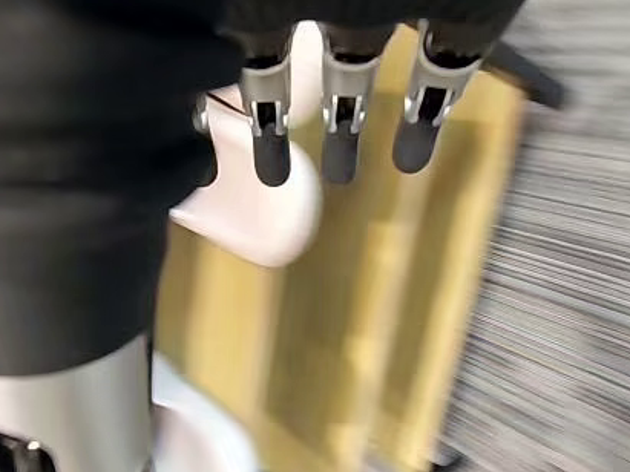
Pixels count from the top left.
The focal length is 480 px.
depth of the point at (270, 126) Looks like 16.6 cm.
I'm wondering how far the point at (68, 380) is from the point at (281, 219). roughly 25.4 cm
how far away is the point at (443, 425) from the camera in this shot Around 74.5 cm.
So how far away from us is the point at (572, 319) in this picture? 64.6 cm from the camera.
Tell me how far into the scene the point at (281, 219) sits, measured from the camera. Looks like 31.0 cm.
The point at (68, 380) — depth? 5.7 cm.
